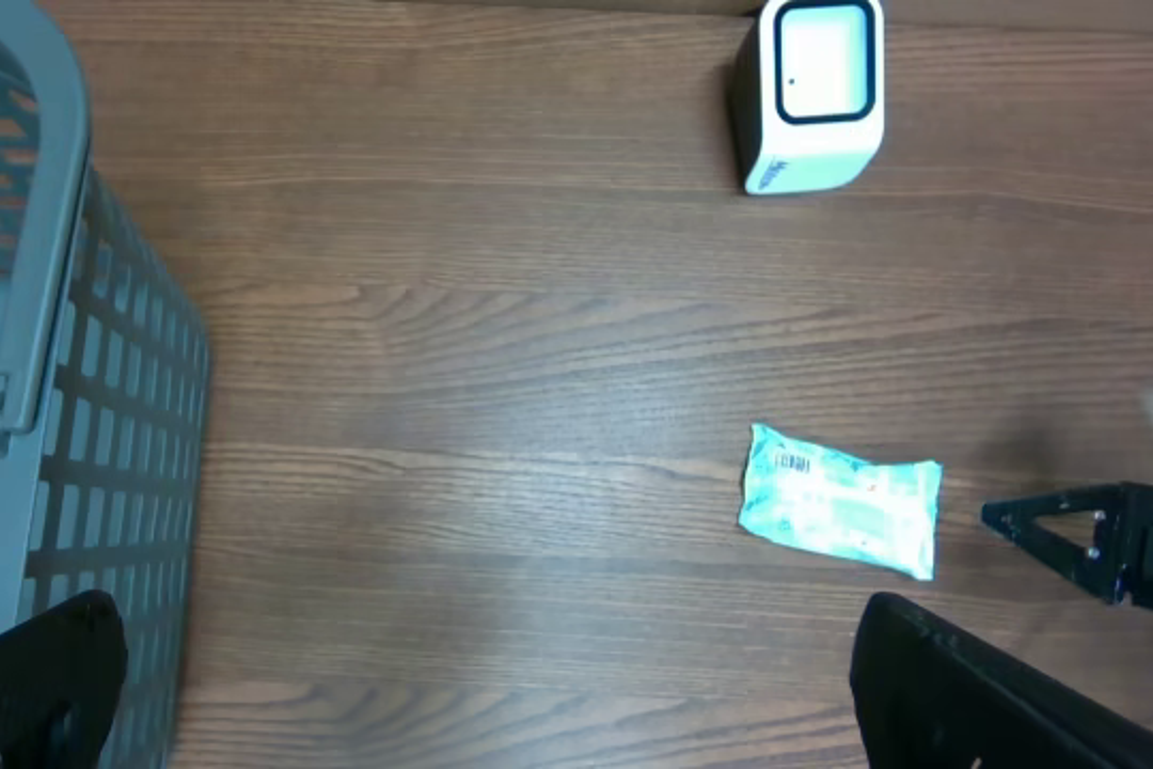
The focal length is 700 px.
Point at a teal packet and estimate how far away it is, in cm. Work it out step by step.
Pixel: (838, 505)
Edge pixels: (745, 481), (935, 522)
Size in the image = sqrt((935 - 745)**2 + (522 - 481)**2) = 194 px
Real size ~ 14.0 cm
Depth = focal length * real size / size in the image = 700 * 14.0 / 194 = 50.5 cm
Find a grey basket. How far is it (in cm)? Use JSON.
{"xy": [1, 342], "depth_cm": 22.2}
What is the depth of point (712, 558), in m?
0.489
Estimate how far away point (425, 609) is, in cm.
47.8
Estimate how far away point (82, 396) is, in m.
0.284
